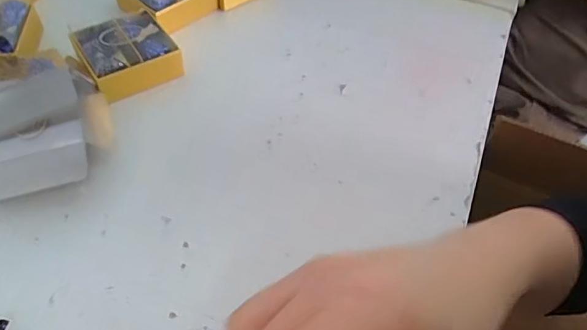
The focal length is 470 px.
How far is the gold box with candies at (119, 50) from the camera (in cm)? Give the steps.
Opposite edges: (88, 71), (173, 39)
Real size ≈ 9.3 cm
Size in pixels = √((173 - 88)² + (71 - 39)²) = 91 px
Distance from the camera = focal length · real size / size in pixels = 470 · 9.3 / 91 = 48.0 cm
